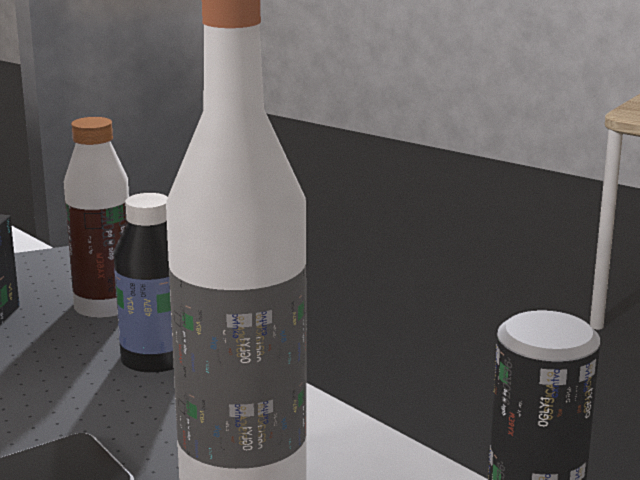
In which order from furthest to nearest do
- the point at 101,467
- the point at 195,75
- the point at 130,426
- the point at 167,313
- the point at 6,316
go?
the point at 195,75
the point at 6,316
the point at 167,313
the point at 130,426
the point at 101,467

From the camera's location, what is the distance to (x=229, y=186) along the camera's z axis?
62.4 centimetres

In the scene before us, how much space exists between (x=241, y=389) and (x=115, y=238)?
0.306 m

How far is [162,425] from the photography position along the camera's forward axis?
799mm

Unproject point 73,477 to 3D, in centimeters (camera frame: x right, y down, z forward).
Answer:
(-14.8, 14.3, 72.7)

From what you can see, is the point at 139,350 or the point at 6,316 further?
the point at 6,316

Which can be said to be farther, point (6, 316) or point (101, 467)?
point (6, 316)

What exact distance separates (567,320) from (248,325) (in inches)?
6.68

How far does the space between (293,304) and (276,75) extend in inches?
131.90

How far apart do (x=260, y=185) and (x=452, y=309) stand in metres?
2.032

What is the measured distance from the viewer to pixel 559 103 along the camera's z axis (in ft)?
11.198

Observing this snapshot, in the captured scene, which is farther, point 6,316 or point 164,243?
point 6,316

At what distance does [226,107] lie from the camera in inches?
24.54

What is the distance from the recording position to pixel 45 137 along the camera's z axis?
8.419 feet

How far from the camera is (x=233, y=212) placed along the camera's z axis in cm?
62.4

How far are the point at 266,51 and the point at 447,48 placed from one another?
674 millimetres

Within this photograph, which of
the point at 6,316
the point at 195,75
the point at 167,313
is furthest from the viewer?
the point at 195,75

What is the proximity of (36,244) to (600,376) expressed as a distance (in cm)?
151.3

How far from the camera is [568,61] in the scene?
132.21 inches

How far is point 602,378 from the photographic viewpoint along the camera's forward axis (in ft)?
7.679

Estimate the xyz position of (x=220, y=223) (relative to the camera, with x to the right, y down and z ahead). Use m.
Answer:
(-0.051, -0.009, 0.624)

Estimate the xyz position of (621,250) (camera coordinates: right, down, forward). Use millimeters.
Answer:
(732, 25, 2938)

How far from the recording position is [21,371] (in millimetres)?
868
